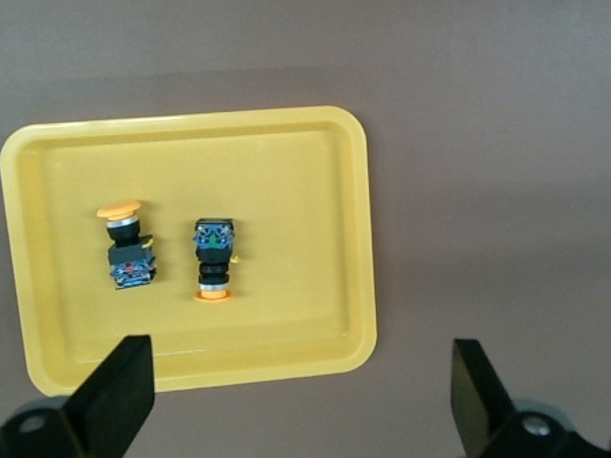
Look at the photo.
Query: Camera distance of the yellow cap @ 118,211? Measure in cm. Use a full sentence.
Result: The camera sees the yellow cap @ 118,211 at a depth of 47.4 cm.
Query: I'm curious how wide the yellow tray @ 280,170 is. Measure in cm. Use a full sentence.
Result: The real width of the yellow tray @ 280,170 is roughly 33.1 cm.
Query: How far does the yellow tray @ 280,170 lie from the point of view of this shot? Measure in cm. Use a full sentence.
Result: Relative to the camera, the yellow tray @ 280,170 sits at a depth of 51.8 cm.
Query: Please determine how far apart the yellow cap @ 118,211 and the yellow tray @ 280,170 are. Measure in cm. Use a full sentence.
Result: The segment joining the yellow cap @ 118,211 and the yellow tray @ 280,170 has a length of 15.4 cm.
